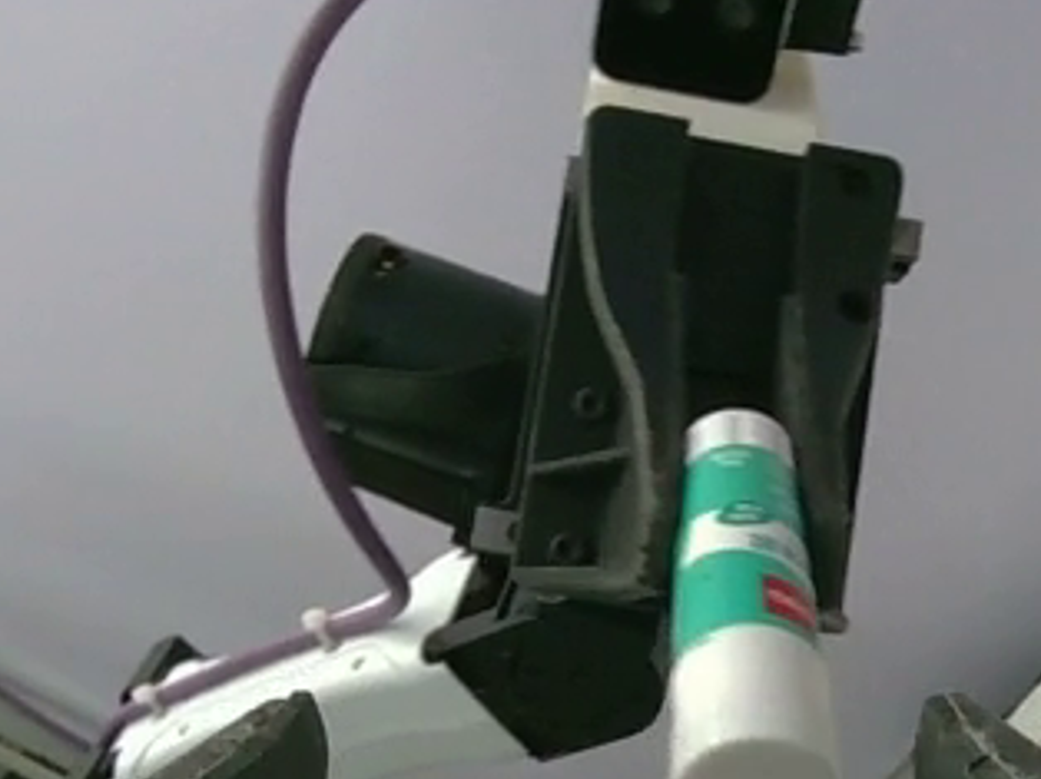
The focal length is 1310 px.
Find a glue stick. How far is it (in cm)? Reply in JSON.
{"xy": [757, 757], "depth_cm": 14.4}
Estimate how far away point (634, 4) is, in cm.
27.9
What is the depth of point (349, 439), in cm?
36.0
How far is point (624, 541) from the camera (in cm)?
21.1
